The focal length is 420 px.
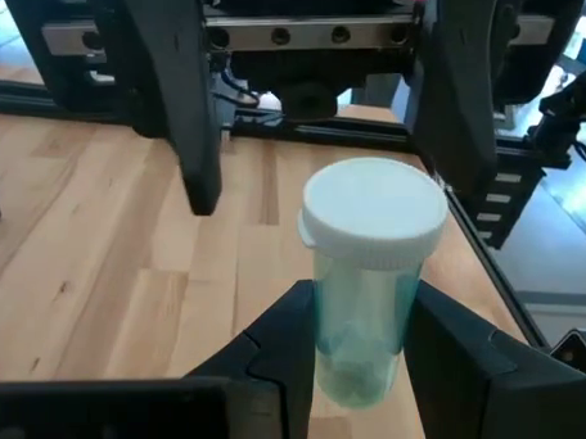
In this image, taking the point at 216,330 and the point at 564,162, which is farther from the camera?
the point at 564,162

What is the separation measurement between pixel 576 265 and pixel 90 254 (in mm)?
2254

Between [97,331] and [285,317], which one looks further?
[97,331]

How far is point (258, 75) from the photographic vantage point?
0.155 m

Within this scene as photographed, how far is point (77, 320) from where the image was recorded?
0.343m

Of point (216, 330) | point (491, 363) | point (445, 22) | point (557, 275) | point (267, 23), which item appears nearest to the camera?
point (491, 363)

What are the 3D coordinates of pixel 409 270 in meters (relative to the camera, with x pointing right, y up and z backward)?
(0.021, -0.009, -0.074)

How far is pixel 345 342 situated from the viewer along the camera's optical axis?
0.291 feet

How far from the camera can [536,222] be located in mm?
2258

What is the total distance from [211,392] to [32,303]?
381mm

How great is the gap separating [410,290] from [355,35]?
0.315 ft

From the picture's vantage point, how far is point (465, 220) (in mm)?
537

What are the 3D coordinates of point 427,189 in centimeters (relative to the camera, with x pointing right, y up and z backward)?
(2.4, 0.5, -7.4)

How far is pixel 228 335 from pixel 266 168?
0.284 meters

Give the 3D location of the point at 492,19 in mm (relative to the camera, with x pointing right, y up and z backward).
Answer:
(59, 59, -119)

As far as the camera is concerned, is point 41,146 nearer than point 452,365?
No

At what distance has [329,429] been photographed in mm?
292

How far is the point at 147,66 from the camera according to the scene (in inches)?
5.02

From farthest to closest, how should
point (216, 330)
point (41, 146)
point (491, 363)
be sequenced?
point (41, 146), point (216, 330), point (491, 363)

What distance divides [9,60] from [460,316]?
11.462 ft

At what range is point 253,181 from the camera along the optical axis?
546mm

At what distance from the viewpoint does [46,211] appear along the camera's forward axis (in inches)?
17.64

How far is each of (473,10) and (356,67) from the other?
4.9cm
